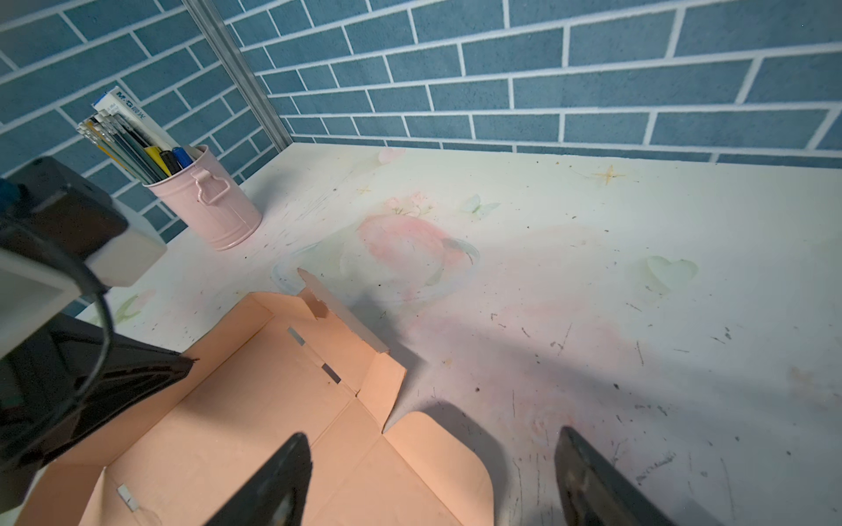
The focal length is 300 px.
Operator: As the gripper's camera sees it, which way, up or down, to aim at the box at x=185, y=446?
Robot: Down, in the camera frame.
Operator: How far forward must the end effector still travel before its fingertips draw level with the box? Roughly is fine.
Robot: Around 91 mm forward.
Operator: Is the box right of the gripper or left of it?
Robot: Left.
